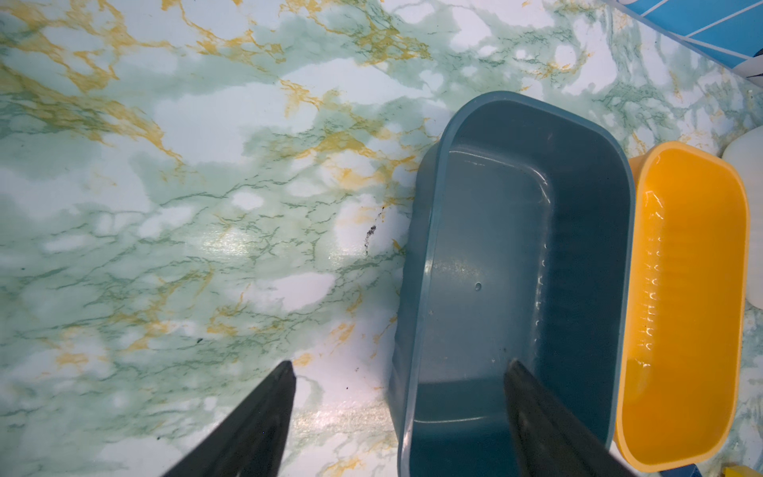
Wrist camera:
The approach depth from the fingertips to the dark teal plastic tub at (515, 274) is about 5.2 inches.
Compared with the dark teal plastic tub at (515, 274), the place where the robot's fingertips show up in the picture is lower.
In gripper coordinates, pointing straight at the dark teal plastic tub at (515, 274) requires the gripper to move down.
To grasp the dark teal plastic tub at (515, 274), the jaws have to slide right.
